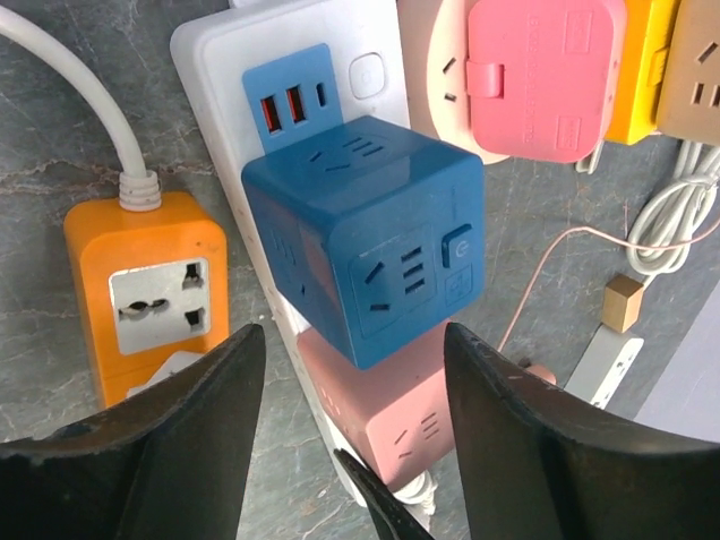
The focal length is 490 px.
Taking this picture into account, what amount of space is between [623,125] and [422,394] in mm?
134

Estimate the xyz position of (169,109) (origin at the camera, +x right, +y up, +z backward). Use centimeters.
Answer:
(-6.9, 5.8, -17.7)

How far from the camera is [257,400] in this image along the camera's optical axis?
13.5 centimetres

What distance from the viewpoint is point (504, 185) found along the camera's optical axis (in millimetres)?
308

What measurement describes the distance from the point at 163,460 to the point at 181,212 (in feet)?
0.398

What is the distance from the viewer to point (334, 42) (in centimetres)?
17.0

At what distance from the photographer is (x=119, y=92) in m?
0.165

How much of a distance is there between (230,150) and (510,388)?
0.120m

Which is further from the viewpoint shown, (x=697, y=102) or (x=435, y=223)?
(x=697, y=102)

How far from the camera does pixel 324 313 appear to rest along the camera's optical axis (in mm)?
160

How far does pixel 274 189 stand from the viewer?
152mm

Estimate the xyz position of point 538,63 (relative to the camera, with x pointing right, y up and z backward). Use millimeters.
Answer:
(68, 78, -186)

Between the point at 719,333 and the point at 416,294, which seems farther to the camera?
the point at 719,333

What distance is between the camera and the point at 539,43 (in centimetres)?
18.1

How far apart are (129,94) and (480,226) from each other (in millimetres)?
128

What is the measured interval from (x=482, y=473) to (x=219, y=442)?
0.055 metres

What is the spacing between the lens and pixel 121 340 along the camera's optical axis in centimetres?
17.2

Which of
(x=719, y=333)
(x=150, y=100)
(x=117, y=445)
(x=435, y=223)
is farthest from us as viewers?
(x=719, y=333)

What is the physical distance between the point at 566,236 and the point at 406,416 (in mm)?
252

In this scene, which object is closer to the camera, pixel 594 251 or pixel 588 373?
pixel 594 251

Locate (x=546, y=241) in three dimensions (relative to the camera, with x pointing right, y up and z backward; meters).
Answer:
(0.140, 0.021, -0.367)

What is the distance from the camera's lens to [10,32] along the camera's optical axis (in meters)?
0.137

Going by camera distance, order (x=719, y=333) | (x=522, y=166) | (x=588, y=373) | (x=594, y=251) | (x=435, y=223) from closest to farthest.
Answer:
(x=435, y=223), (x=522, y=166), (x=594, y=251), (x=588, y=373), (x=719, y=333)
